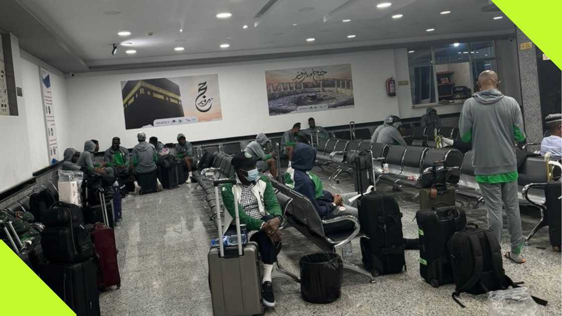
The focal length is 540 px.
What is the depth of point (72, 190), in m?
5.539
